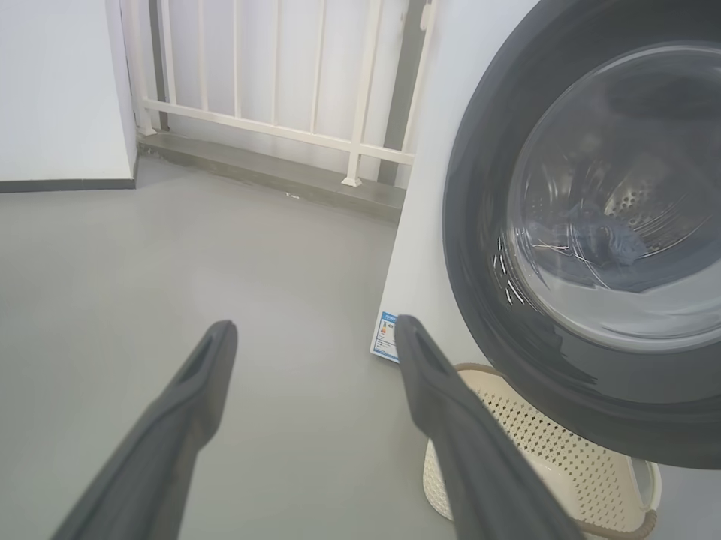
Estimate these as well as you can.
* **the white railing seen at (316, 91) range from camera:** 56.8 in
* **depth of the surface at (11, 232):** 40.2 in
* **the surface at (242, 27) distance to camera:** 56.4 in
